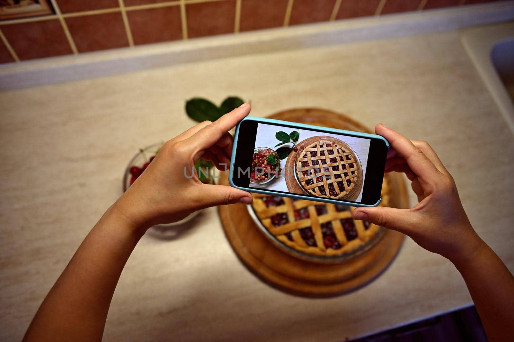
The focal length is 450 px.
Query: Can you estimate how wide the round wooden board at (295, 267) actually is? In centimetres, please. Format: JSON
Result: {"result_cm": 34.1}
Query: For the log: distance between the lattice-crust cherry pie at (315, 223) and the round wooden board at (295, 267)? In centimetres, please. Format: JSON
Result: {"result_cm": 8.7}
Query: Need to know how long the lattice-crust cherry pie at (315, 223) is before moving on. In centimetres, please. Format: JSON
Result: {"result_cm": 22.2}
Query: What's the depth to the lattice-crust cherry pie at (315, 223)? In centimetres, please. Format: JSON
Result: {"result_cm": 80.5}
